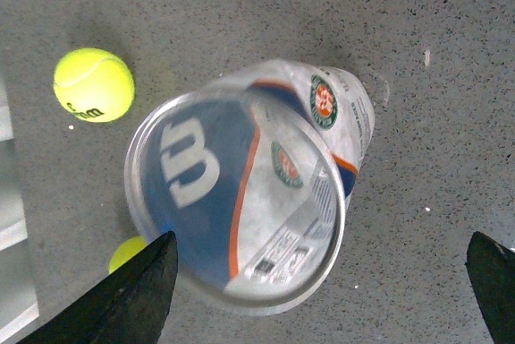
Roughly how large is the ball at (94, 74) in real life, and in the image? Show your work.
Actual size ≈ 6.5 cm
Edge pixels: (94, 48), (94, 121)
Apparent size = 121 − 48 = 73 px
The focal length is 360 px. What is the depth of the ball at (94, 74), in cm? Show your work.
Distance = focal length × actual size ÷ apparent size = 360 × 6.5 ÷ 73 = 32.1 cm
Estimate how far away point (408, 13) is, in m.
0.27
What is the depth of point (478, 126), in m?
0.27
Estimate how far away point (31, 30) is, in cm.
38.5
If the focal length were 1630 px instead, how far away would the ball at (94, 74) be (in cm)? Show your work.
Distance = focal length × actual size ÷ apparent size = 1630 × 6.5 ÷ 73 = 145.1 cm
